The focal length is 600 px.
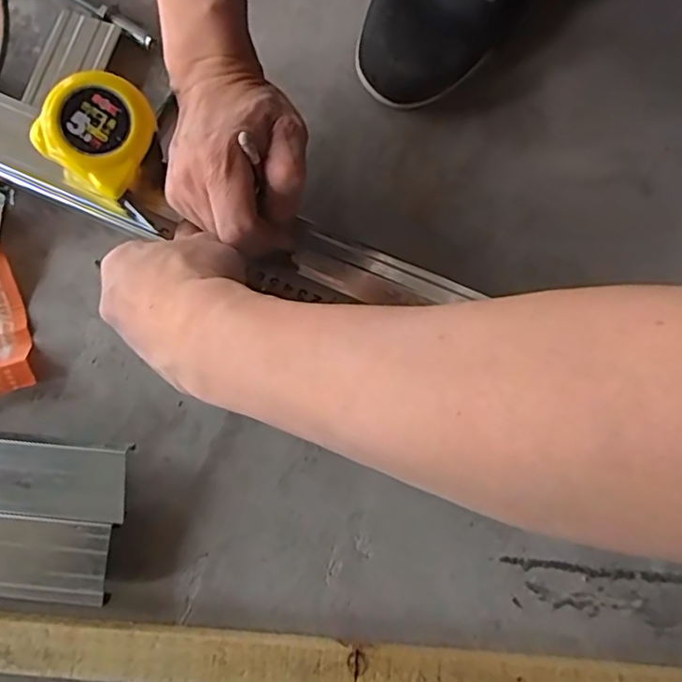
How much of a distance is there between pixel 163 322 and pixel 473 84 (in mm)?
318

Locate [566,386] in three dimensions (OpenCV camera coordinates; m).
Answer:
(0.056, 0.011, 0.156)

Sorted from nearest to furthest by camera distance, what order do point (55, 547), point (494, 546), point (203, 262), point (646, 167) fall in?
point (203, 262)
point (55, 547)
point (494, 546)
point (646, 167)

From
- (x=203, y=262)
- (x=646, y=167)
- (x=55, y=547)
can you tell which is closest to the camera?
(x=203, y=262)

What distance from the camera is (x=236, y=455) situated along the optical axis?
409 millimetres

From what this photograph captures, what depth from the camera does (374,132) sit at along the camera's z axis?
0.449m

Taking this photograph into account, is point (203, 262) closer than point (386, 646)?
Yes

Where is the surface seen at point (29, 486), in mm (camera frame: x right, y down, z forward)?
(-199, 92, 369)

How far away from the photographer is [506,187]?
454 mm

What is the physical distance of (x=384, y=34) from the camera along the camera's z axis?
42.2cm

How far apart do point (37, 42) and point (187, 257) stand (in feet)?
0.929

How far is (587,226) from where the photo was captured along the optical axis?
17.73 inches

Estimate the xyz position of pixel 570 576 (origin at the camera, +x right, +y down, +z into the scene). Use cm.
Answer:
(14.9, 15.5, 41.0)

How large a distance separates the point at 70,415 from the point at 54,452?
43 millimetres

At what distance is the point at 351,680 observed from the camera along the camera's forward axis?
0.373 m

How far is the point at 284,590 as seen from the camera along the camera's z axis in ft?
1.306

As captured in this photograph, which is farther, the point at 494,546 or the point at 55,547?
the point at 494,546

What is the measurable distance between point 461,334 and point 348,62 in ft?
1.114

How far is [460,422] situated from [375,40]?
0.350 metres

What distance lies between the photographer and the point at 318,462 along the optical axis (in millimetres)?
410

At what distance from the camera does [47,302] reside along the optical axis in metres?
0.415

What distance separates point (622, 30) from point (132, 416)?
1.530 feet

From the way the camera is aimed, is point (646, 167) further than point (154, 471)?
Yes
